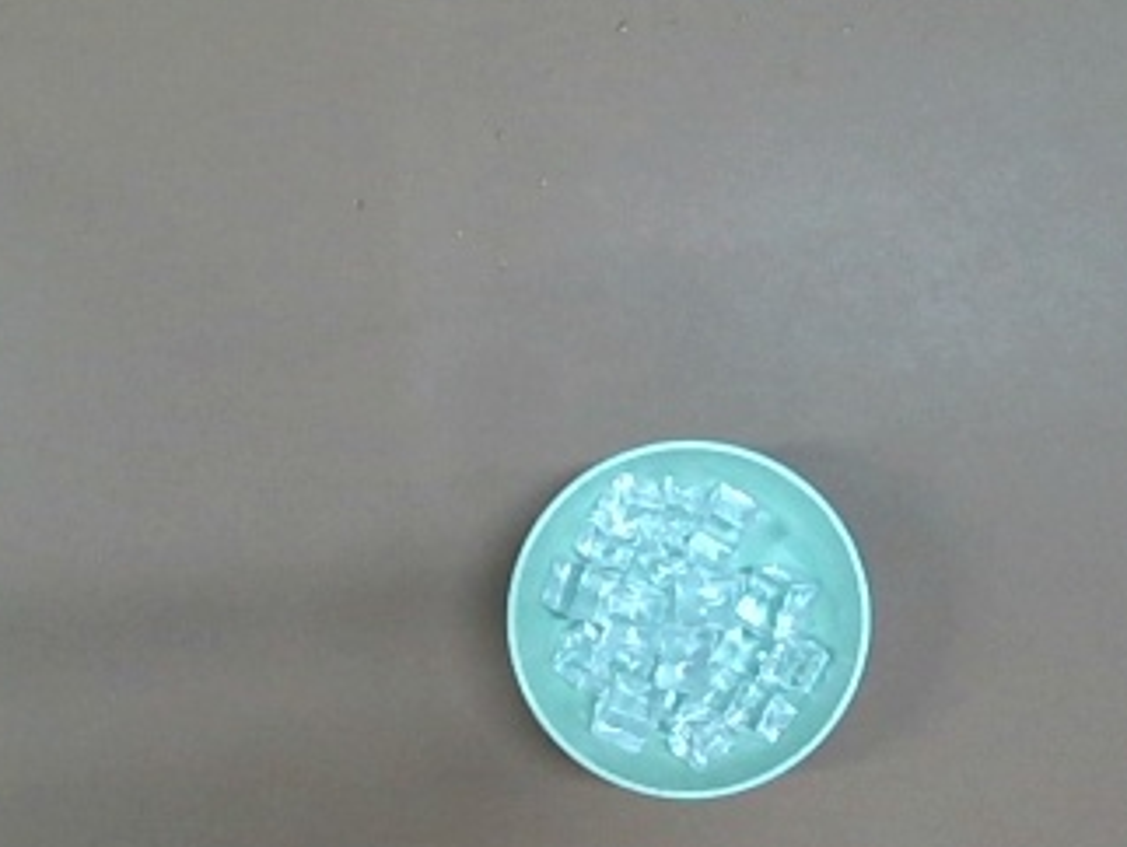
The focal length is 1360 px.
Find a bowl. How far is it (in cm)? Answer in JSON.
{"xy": [803, 537], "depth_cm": 52.9}
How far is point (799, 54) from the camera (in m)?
0.53
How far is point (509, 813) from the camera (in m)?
0.57
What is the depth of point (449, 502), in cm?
55.2
